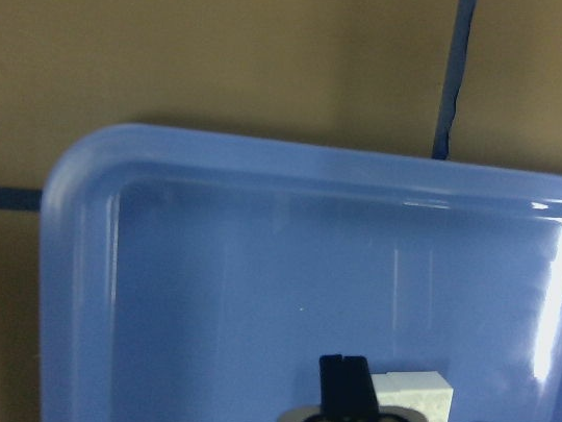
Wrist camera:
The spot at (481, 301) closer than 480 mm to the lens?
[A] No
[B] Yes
[B] Yes

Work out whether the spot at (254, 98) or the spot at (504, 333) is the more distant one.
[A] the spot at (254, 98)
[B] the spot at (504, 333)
[B] the spot at (504, 333)

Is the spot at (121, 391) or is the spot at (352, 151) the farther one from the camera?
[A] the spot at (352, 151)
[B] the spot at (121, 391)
[B] the spot at (121, 391)

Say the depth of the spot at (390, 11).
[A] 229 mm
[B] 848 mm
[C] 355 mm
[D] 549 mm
[A] 229 mm

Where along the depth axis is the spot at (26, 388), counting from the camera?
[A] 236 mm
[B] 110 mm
[A] 236 mm

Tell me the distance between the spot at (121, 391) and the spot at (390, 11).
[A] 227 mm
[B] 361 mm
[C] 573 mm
[A] 227 mm

